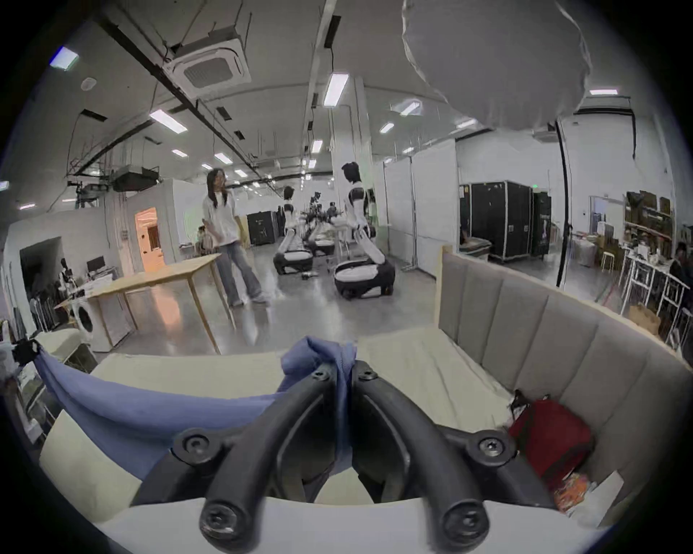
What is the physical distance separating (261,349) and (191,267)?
0.959m

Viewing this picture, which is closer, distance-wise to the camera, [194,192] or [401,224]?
[401,224]

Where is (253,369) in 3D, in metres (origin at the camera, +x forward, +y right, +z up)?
(0.702, -0.365, -0.364)

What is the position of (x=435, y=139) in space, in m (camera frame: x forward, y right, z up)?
(7.147, 3.884, 6.048)

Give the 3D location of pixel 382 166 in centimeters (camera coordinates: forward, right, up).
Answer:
(362.6, 70.3, 217.8)

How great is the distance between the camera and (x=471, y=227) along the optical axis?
11.586ft

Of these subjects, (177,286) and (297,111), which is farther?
(297,111)

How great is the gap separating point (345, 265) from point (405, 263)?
142.0 cm

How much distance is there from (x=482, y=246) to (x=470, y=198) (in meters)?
1.084

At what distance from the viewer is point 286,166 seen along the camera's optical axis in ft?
24.376

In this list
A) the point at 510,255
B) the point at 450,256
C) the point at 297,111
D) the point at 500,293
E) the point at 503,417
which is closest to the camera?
the point at 503,417

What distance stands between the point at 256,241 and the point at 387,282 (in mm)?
6571

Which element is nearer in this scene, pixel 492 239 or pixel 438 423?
pixel 438 423

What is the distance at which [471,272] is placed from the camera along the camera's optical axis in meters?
0.628

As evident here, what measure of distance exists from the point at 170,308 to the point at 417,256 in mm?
4147

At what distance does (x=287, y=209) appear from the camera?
3.247m

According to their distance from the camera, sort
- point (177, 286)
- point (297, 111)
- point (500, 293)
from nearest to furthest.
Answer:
point (500, 293) → point (177, 286) → point (297, 111)

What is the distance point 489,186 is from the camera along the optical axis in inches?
111.76

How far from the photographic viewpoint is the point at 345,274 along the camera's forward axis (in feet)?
7.563

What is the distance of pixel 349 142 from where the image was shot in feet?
15.979

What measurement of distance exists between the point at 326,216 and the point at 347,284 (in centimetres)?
76.0

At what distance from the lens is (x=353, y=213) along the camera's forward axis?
83.92 inches

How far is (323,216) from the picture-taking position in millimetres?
2052
